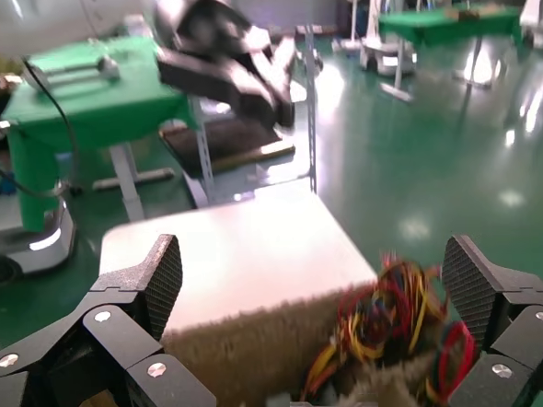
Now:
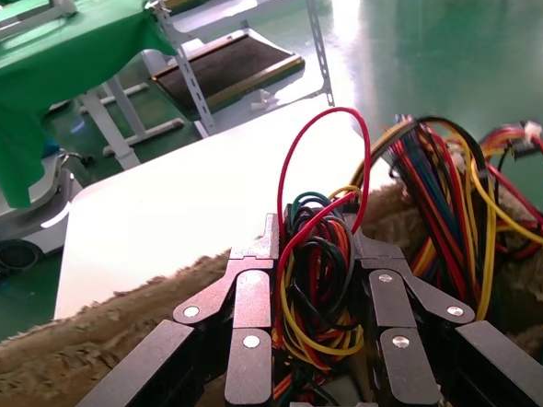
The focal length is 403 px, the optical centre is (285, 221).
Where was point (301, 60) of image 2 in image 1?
[293, 147]
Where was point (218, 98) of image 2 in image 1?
[220, 165]
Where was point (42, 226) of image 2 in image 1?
[30, 247]
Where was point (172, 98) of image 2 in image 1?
[176, 155]
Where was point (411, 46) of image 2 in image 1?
[381, 146]
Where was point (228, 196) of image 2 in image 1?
[239, 256]
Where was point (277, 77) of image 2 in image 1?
[271, 157]
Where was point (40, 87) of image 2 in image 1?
[83, 135]
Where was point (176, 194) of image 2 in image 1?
[196, 247]
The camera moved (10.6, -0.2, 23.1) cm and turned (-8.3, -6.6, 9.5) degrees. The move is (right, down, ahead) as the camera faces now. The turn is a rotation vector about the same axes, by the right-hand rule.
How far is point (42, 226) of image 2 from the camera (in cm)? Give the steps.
Match in image 1: (30, 247)
Lens distortion: small
Corrected for the turn = (30, 247) rotated by (8.3, 6.6, -9.5) degrees = (94, 224)
Disparity in x = 94 - 42 = 52 px
Pixels from centre = 94 - 285 = -191 px
Depth = (focal length · move right - pixels from centre · move ahead) / disparity = (403 · 10.6 - (-191) · 23.1) / 52 = (4271.8 - (-4412.1)) / 52 = 8683.9 / 52 = 167.0 cm
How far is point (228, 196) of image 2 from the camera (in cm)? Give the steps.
Match in image 1: (239, 256)
Lens distortion: small
Corrected for the turn = (239, 256) rotated by (8.3, 6.6, -9.5) degrees = (287, 201)
Disparity in x = 287 - 228 = 59 px
Pixels from centre = 287 - 285 = 2 px
Depth = (focal length · move right - pixels from centre · move ahead) / disparity = (403 · 10.6 - 2 · 23.1) / 59 = (4271.8 - 46.2) / 59 = 4225.6 / 59 = 71.6 cm
